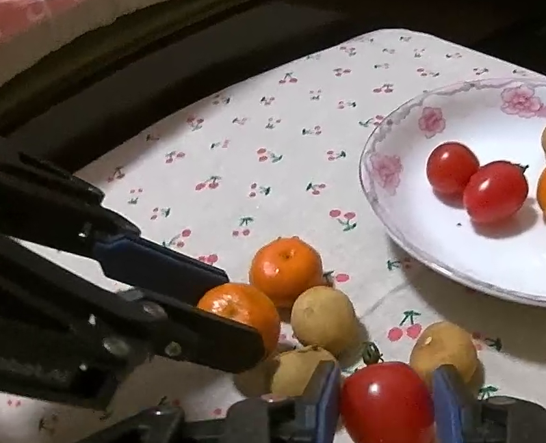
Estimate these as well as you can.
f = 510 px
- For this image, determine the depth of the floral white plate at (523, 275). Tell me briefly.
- Somewhere near 20.7 cm.
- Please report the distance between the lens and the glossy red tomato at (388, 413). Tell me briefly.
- Estimated at 13.0 cm.
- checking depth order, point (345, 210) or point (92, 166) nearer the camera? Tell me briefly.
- Point (345, 210), it seems.
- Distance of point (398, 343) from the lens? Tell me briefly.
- Close to 20.4 cm.
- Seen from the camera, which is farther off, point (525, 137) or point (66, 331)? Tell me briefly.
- Point (525, 137) is farther.
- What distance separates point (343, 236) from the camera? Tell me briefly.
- Roughly 25.8 cm.
